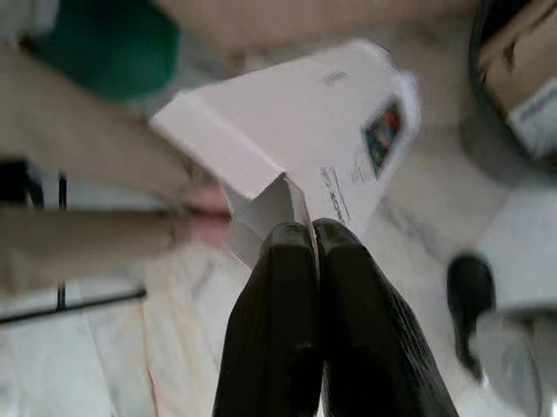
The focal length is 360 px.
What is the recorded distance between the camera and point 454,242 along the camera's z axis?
0.615m

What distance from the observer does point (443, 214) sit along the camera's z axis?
621 millimetres

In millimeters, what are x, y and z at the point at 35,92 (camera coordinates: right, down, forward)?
(-234, -111, 335)

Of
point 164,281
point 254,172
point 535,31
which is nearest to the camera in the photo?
point 254,172

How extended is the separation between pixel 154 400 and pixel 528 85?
95.0 cm

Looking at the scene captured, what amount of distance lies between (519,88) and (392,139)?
0.327 m

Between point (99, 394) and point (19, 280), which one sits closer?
point (19, 280)

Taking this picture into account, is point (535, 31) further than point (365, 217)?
Yes

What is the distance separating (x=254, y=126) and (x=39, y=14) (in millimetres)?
785

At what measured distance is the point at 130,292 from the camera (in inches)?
32.74

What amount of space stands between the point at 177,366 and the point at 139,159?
551 millimetres

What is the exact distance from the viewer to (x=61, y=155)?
0.392 meters

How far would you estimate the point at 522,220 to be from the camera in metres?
0.579

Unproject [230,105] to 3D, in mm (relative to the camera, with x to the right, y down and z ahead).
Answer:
(-18, -37, 127)

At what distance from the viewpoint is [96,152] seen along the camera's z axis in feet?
1.376

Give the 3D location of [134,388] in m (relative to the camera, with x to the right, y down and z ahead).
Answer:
(-0.356, 0.439, 0.856)

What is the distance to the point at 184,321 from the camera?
812mm

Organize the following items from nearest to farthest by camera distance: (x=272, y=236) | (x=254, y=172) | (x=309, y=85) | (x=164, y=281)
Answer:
1. (x=272, y=236)
2. (x=254, y=172)
3. (x=309, y=85)
4. (x=164, y=281)

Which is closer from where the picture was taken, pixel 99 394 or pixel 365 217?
pixel 365 217

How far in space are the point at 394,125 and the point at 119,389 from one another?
0.943m

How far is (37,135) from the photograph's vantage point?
0.355 m

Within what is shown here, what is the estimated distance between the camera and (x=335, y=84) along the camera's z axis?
189 millimetres
